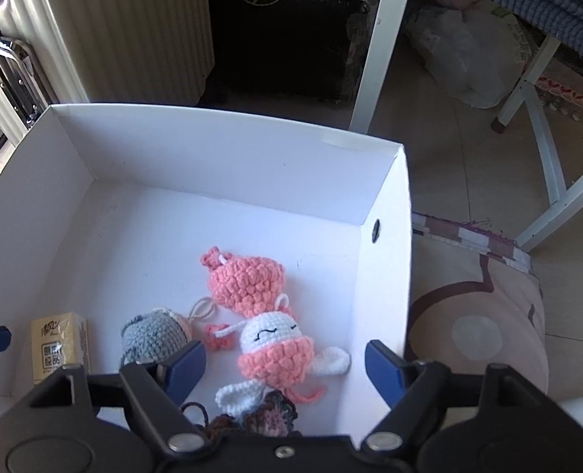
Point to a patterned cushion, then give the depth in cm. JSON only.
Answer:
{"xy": [476, 311], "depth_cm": 28.8}

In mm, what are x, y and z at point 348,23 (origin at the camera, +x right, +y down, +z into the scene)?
(94, -357, 475)

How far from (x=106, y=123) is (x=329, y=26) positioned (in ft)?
1.389

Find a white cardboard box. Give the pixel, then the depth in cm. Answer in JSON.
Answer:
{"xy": [31, 184], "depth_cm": 23.4}

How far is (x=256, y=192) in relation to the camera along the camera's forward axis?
0.305 metres

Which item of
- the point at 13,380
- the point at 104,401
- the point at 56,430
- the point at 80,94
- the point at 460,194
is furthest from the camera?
the point at 460,194

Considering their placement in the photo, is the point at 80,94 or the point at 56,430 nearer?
the point at 56,430

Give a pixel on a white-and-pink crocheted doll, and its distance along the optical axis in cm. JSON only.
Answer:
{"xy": [276, 347], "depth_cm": 21.3}

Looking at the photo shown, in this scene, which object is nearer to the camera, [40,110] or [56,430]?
[56,430]

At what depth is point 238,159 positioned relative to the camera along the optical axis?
268mm

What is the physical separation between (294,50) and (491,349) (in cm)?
55.2

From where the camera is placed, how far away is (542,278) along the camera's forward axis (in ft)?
1.638

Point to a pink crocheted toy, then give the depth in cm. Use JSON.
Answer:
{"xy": [247, 283], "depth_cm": 24.0}

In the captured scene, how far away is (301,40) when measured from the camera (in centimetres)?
52.5

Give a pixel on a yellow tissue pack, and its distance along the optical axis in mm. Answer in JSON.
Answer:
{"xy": [60, 347], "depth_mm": 220}

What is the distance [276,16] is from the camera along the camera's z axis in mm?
495

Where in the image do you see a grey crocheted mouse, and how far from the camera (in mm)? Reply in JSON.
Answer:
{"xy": [152, 335], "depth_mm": 209}

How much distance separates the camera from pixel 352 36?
1.638ft

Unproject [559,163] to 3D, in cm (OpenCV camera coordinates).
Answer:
(44.2, -13.1, 42.0)

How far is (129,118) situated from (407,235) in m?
0.226

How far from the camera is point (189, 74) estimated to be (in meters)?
0.500

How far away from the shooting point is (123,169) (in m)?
0.305

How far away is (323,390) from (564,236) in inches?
25.89
